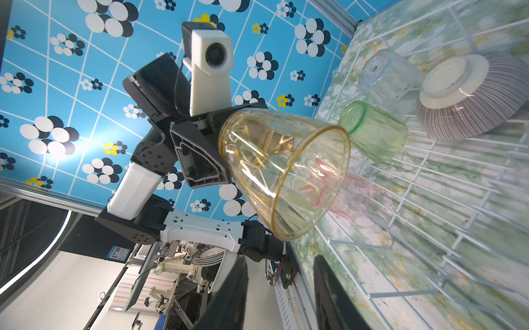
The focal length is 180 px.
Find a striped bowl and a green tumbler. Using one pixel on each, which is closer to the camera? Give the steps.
Striped bowl: at (474, 91), depth: about 21.0 cm
Green tumbler: at (377, 131), depth: about 30.1 cm
Comparison: 21.0 < 30.1
Answer: striped bowl
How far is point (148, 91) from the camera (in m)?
0.229
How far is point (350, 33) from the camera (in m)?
0.744
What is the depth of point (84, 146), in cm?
64.9
